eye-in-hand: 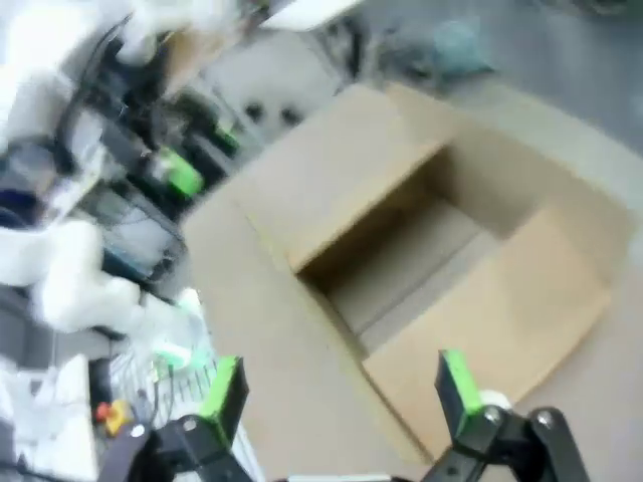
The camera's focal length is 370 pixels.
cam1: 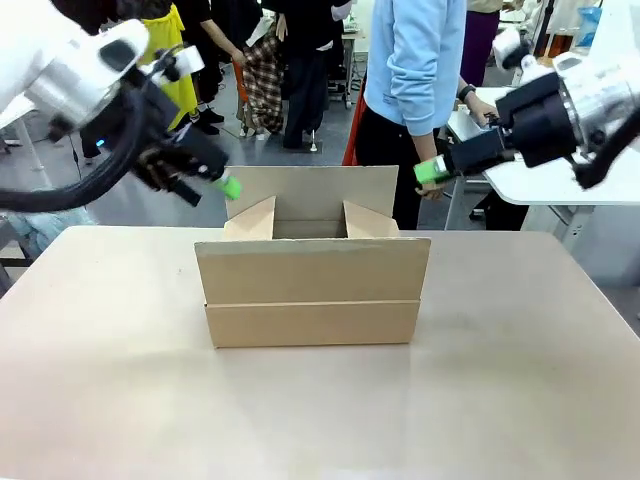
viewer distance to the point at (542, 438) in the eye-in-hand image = 0.073 m
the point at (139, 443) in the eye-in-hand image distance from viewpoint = 0.082 m
